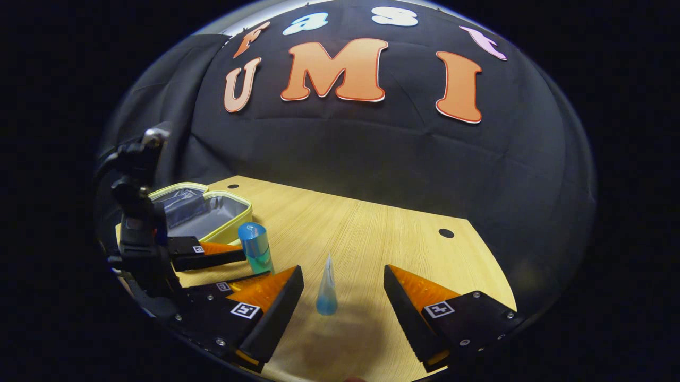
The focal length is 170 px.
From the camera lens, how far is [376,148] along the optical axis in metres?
0.514

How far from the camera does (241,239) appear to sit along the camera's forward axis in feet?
0.594

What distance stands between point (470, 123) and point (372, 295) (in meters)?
0.569

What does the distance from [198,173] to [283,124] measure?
736mm

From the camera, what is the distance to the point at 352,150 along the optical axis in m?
0.543

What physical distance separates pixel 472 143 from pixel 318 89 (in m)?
0.528

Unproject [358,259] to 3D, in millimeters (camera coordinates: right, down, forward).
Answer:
(35, 156, 345)

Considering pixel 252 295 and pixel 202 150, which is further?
pixel 202 150

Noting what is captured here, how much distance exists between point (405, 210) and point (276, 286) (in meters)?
0.549

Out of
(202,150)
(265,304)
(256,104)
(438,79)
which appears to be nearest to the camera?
(265,304)

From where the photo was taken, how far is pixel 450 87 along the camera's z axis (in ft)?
1.090

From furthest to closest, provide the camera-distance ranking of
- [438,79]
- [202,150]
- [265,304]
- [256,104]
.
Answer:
[202,150], [256,104], [438,79], [265,304]

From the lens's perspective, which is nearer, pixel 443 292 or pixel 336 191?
pixel 443 292

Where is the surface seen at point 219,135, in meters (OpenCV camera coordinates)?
(-0.671, -0.372, 0.697)

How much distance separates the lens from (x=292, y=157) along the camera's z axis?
62.9cm

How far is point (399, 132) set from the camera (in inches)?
18.24

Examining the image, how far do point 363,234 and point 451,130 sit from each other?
43.0 cm

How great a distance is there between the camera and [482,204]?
0.464 meters

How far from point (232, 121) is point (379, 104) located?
2.233ft

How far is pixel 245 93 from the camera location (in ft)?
1.790

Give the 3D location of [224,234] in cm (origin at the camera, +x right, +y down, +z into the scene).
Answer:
(-24.5, 9.3, 28.7)

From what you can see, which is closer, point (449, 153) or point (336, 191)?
point (449, 153)

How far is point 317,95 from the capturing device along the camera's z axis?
475 millimetres
